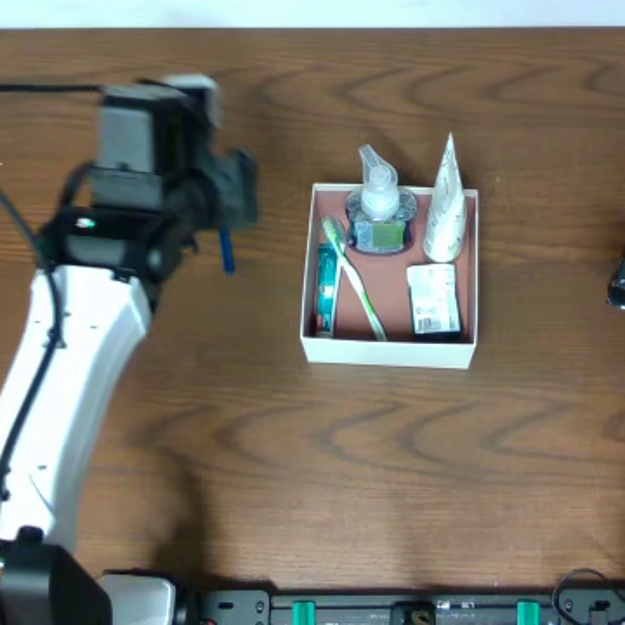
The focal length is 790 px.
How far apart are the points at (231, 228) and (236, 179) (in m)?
0.04
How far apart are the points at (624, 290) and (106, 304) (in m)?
0.52
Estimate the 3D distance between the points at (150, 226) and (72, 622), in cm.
24.8
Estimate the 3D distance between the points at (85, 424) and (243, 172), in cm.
28.8
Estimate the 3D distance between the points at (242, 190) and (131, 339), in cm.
21.0
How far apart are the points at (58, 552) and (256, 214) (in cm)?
37.8
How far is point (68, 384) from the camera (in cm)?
46.2
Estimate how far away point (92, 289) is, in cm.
50.0
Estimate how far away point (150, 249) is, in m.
0.52
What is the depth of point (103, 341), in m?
0.48
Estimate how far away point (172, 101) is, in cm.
56.7
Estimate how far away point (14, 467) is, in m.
0.43
